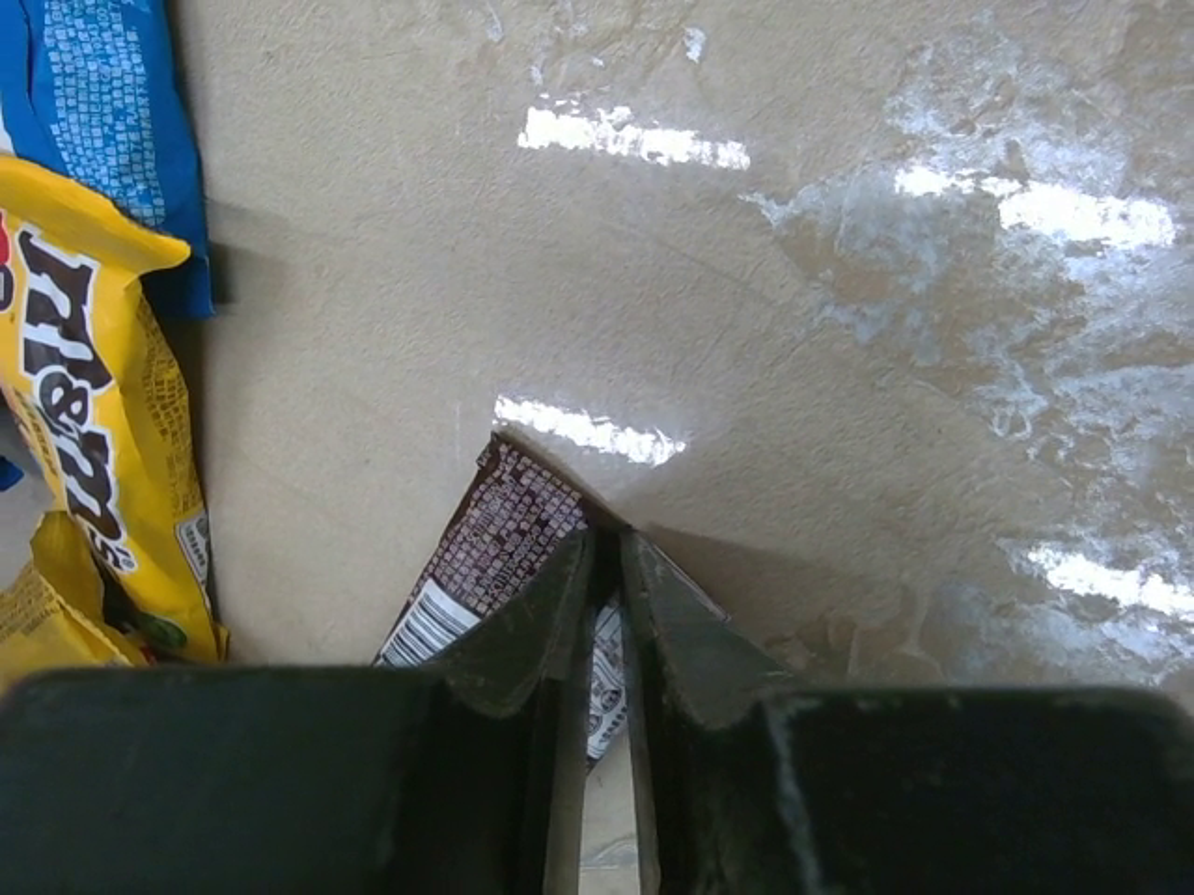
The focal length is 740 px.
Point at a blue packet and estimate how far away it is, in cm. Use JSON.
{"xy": [94, 110], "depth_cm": 15.3}
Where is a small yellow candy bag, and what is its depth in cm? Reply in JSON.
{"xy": [94, 386], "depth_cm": 16.0}
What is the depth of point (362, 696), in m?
0.034
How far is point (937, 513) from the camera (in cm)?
13.1
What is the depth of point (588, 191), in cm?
13.9
